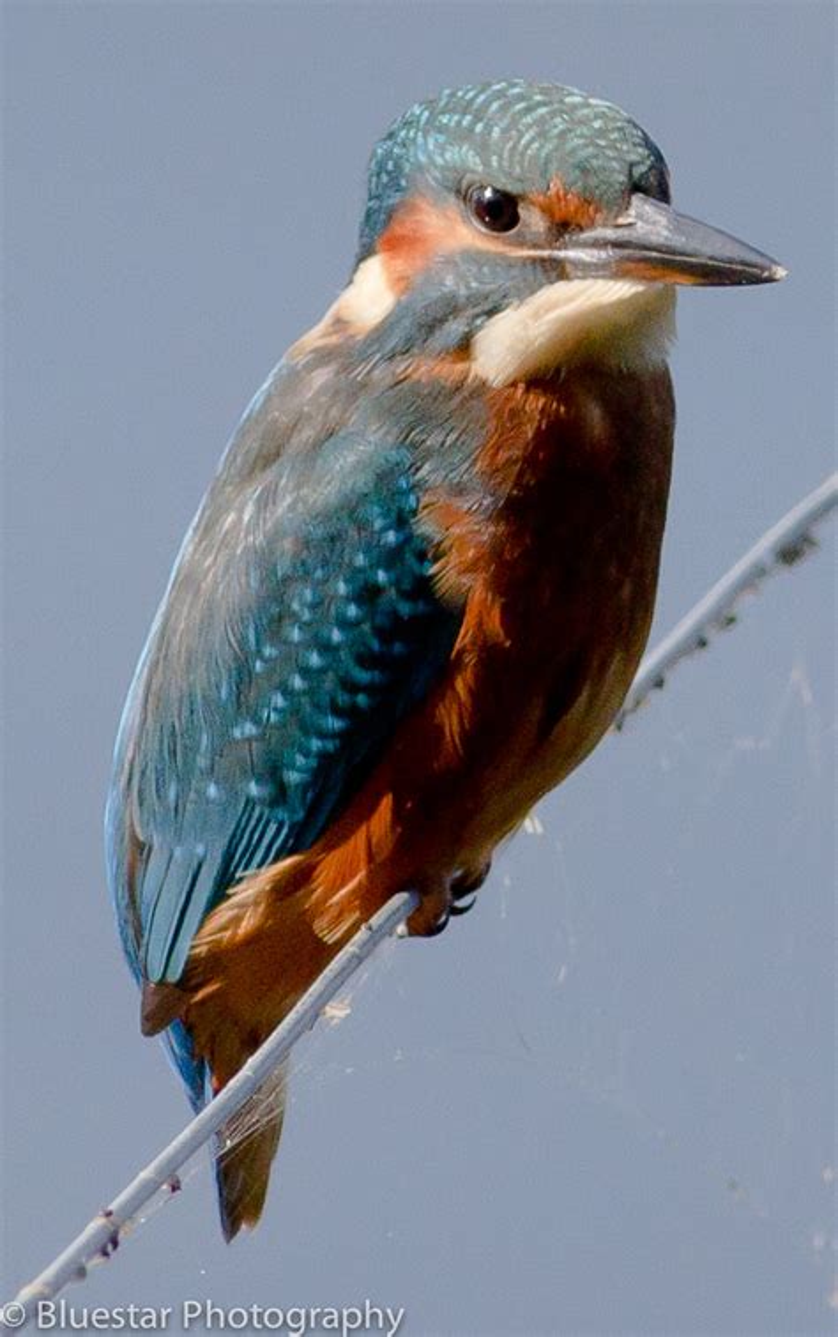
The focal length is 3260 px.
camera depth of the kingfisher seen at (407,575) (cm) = 37
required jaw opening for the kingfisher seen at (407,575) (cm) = 5
